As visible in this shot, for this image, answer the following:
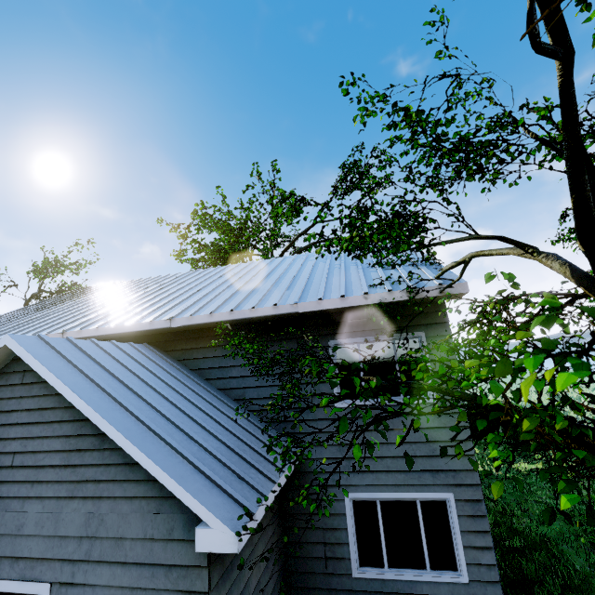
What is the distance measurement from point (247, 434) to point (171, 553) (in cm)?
214

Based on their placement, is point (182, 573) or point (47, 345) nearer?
point (182, 573)

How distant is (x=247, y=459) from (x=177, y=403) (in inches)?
60.7

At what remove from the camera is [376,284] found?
6.29 meters

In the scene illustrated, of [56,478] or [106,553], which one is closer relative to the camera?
[106,553]

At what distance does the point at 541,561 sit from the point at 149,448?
8991mm

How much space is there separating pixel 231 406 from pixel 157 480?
2533 mm

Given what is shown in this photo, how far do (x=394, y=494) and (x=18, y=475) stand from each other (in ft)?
20.0

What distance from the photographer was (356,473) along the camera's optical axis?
5.92m

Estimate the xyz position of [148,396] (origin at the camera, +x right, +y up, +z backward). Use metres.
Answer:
(-2.42, -1.61, -4.83)

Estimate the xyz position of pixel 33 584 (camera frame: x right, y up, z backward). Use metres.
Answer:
(-3.30, -3.60, -3.73)

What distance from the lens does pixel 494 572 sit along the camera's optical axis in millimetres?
5148

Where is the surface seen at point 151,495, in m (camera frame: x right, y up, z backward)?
(-1.81, -2.45, -3.68)

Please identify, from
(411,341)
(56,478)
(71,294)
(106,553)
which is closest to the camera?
(106,553)

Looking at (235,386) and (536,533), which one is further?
(536,533)

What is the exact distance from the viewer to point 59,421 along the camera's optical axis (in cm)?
418

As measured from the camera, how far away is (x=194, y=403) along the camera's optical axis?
5418 millimetres

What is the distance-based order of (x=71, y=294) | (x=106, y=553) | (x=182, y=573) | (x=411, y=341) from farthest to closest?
1. (x=71, y=294)
2. (x=411, y=341)
3. (x=106, y=553)
4. (x=182, y=573)

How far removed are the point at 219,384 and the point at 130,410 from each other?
2.86 metres

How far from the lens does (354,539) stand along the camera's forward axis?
5.71m

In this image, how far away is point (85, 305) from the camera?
10273mm

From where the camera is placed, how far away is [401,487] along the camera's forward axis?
225 inches

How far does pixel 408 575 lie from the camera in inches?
212
